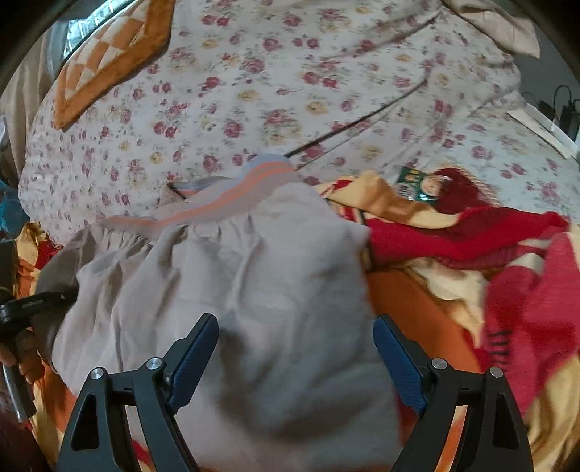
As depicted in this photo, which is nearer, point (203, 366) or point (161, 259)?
point (203, 366)

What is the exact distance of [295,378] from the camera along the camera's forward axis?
0.343ft

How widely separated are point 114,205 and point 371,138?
0.464 m

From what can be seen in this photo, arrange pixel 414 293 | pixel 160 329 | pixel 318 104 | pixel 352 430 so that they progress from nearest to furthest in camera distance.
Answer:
pixel 352 430, pixel 160 329, pixel 414 293, pixel 318 104

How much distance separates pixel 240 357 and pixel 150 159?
0.349 m

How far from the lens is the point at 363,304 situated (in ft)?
0.449

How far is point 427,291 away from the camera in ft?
0.554

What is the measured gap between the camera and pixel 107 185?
0.312 meters

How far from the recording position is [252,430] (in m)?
0.091

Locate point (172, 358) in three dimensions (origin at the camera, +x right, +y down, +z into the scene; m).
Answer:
(-0.047, 0.040, 0.072)

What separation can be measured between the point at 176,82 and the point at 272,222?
31.8cm

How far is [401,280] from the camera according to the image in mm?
181

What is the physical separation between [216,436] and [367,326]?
11.1 centimetres

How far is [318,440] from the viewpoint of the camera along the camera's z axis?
87mm

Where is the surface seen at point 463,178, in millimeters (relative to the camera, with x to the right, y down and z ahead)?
(211, -96, 202)

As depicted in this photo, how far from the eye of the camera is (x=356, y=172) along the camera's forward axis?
0.955ft

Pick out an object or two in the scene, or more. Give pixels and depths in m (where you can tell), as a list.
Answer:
- floral quilt (290,80): 0.250 m
- grey garment (232,291)

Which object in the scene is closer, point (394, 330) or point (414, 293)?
point (394, 330)
